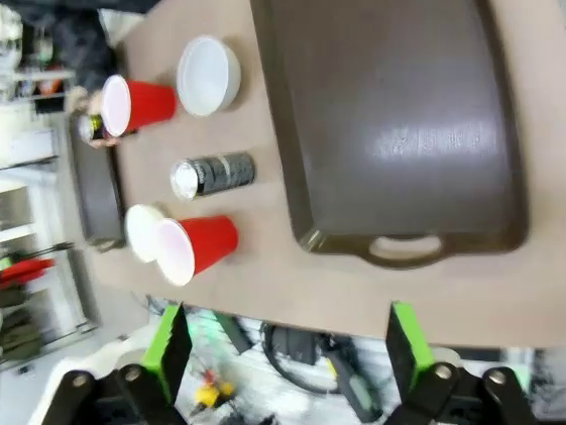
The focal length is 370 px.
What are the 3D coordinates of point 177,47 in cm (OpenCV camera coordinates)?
(-18.7, -28.9, 58.3)

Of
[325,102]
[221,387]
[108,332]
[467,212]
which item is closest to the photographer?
[467,212]

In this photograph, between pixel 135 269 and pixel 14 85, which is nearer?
pixel 135 269

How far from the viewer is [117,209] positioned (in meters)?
0.79

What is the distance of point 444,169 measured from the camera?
13.93 inches

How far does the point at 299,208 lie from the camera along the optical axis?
46.7cm

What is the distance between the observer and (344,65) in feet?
1.30

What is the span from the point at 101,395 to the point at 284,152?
39.2 cm

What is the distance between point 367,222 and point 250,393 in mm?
687

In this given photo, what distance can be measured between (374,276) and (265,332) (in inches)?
16.33

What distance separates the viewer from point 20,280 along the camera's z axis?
3.27m

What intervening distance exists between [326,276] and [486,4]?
381mm

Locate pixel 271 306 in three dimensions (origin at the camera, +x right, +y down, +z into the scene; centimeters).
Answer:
(-1.7, 14.8, 56.4)

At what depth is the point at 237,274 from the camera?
0.60 metres

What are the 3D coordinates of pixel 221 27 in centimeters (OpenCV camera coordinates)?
(-9.4, -28.2, 50.7)

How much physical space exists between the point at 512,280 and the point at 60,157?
14.221 feet

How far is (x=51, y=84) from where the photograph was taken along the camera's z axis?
289.2 centimetres

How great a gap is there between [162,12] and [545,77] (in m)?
0.62

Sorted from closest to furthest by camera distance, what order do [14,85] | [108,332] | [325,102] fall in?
[325,102], [14,85], [108,332]

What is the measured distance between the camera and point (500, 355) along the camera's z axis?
1.545 ft

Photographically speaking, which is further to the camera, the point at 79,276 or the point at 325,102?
the point at 79,276

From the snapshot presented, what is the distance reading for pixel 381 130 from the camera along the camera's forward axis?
15.28 inches
